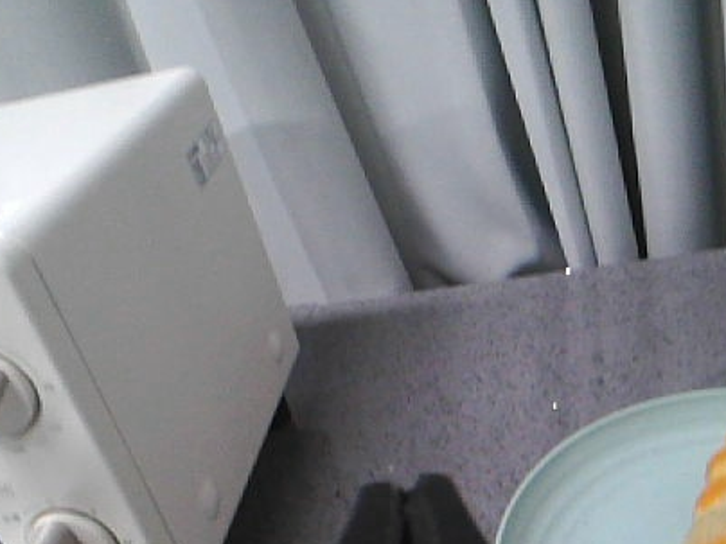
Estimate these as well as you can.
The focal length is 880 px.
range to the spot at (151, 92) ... 436 millimeters
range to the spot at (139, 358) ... 362 millimeters
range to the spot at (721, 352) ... 477 millimeters
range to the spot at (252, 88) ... 579 millimeters
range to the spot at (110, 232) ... 357 millimeters
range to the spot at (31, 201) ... 329 millimeters
